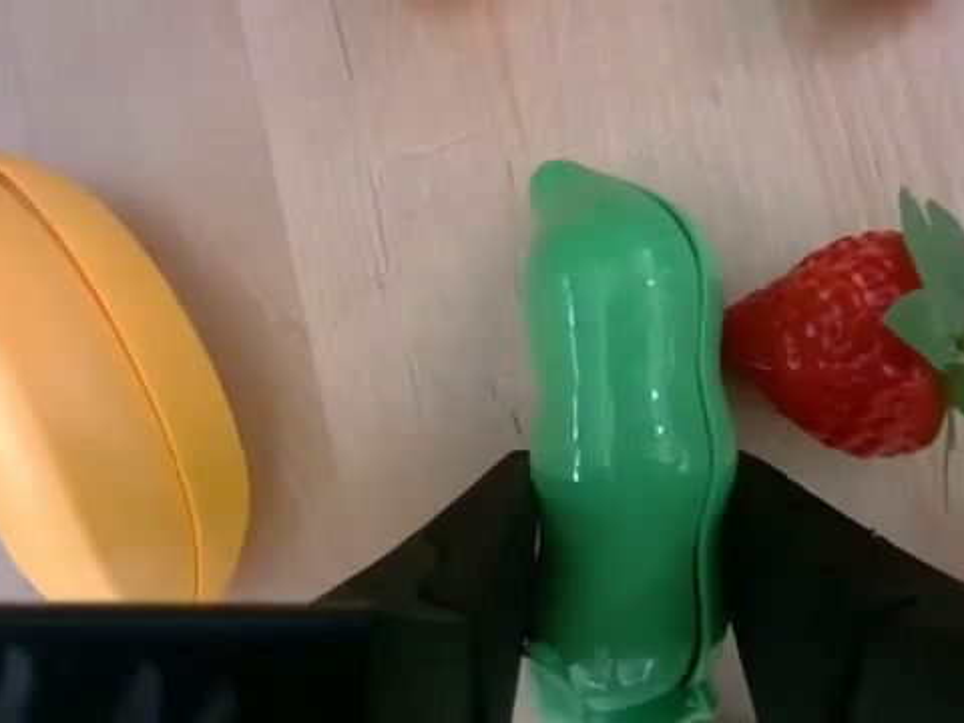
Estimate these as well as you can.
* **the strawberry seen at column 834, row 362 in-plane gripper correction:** 23 millimeters to the right, 29 millimeters up
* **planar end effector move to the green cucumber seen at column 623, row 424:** 3 millimeters to the left, 20 millimeters up
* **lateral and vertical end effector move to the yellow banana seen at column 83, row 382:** 73 millimeters to the left, 25 millimeters up
